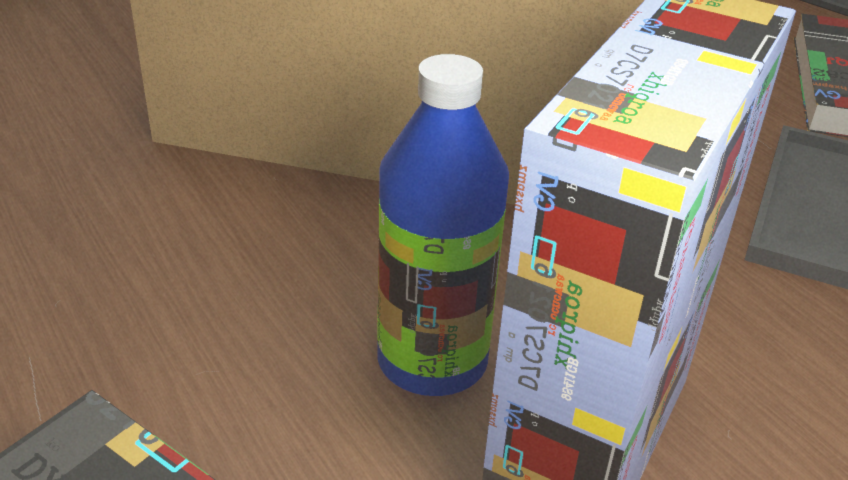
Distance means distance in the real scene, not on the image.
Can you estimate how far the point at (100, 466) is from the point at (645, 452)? about 25.6 centimeters
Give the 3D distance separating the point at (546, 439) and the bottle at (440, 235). about 11.6 centimeters
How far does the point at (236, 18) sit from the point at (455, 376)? about 29.5 centimeters
